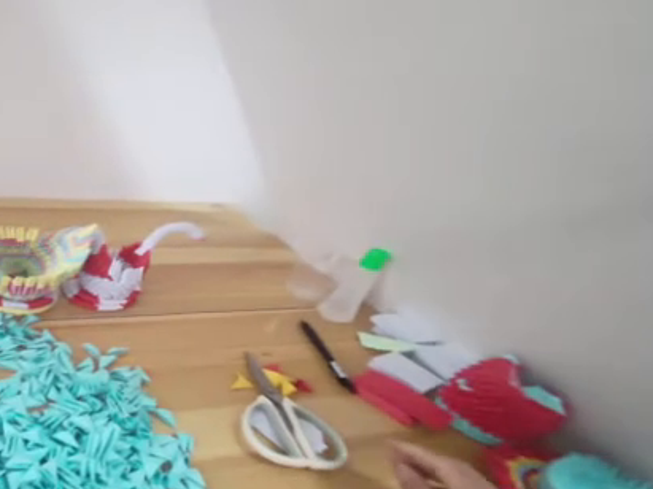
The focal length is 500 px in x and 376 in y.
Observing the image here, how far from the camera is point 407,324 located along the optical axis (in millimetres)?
758

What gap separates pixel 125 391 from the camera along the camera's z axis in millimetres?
440

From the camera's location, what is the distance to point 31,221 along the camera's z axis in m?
0.58

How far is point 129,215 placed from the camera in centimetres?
69.5

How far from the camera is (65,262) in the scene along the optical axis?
50.2 cm

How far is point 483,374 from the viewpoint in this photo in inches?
24.63

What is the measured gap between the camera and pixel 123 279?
0.56 meters

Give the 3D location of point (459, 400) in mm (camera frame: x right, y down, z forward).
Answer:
(119, 210, 639)

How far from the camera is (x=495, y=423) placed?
61.5 cm

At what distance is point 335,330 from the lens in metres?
0.75
